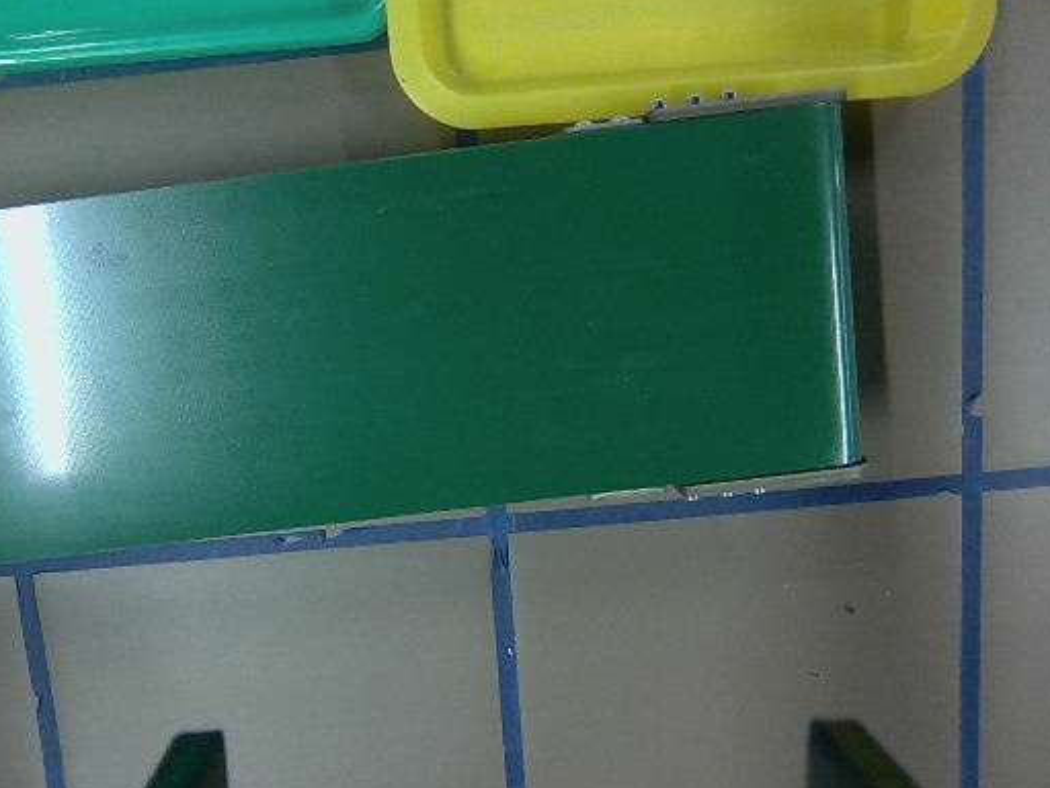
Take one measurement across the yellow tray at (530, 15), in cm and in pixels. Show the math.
Actual size ≈ 26.2 cm
Opposite edges: (390, 19), (991, 19)
Size in pixels = 991 − 390 = 601 px
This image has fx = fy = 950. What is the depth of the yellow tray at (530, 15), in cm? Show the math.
Distance = focal length × actual size / size in pixels = 950 × 26.2 / 601 = 41.4 cm
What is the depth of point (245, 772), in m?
0.513
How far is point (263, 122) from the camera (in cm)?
45.4
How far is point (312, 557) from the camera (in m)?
0.490
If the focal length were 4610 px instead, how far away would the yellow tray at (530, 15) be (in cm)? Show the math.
Distance = focal length × actual size / size in pixels = 4610 × 26.2 / 601 = 201.0 cm
